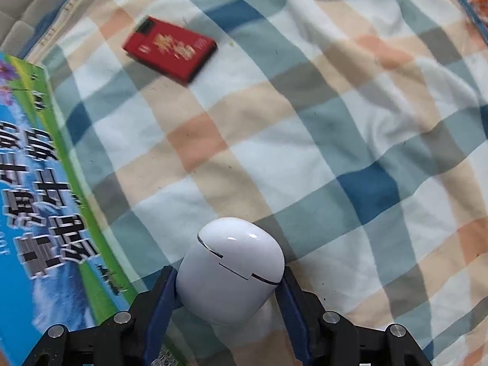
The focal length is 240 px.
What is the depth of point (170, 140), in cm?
14.6
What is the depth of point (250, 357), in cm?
15.0
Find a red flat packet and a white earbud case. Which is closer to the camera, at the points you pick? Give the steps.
Red flat packet: at (170, 49), depth ≈ 13.4 cm
White earbud case: at (231, 269), depth ≈ 10.2 cm
Comparison: 10.2 < 13.4
Closer: white earbud case
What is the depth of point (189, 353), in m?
0.161
